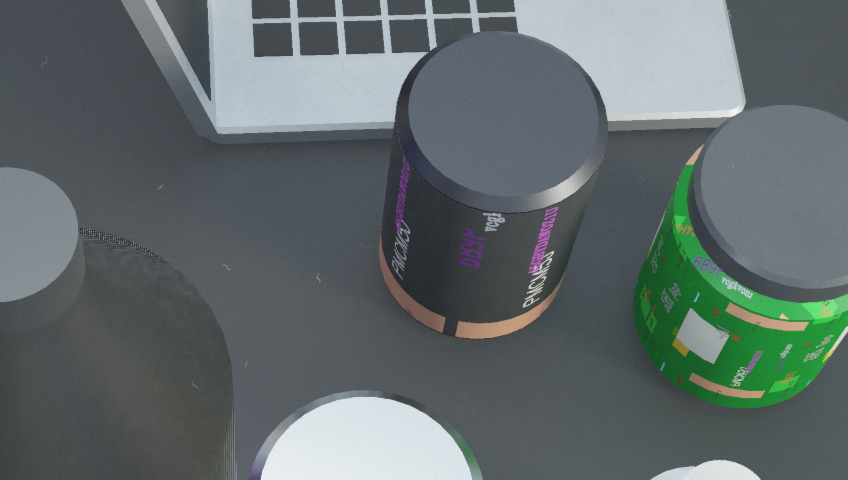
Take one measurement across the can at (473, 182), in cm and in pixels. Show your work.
Actual size: about 7.1 cm
Edges: (388, 172), (588, 197)
Size in pixels = sqrt((588 - 388)^2 + (197 - 172)^2) = 202 px
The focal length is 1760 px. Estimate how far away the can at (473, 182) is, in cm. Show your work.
Depth = focal length * actual size / size in pixels = 1760 * 7.1 / 202 = 61.9 cm
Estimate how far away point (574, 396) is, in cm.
67.7
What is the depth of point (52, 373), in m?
0.36
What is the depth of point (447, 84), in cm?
60.8
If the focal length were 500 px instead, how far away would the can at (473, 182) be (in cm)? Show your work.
Depth = focal length * actual size / size in pixels = 500 * 7.1 / 202 = 17.6 cm
